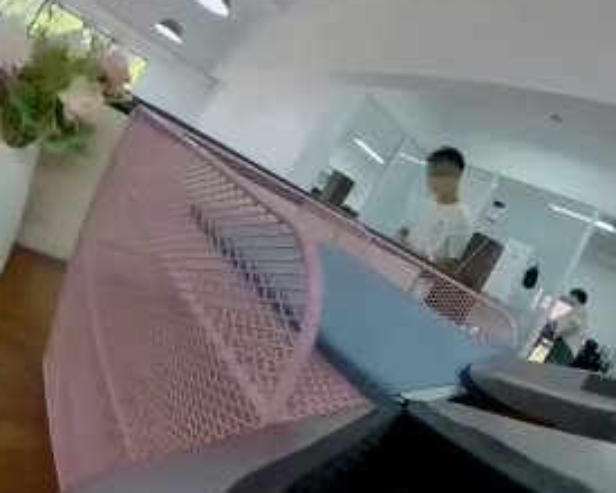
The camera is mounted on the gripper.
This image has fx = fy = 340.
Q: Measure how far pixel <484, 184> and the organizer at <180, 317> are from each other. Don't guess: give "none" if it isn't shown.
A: 4.08 meters
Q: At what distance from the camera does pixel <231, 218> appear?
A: 0.12 meters
